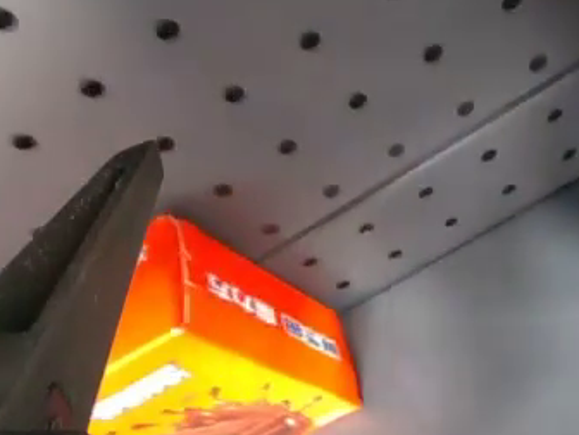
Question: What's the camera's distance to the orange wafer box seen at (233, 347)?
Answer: 16.2 cm.

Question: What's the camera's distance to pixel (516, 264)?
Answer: 20.7 cm.

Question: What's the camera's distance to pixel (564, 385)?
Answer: 17.9 cm.

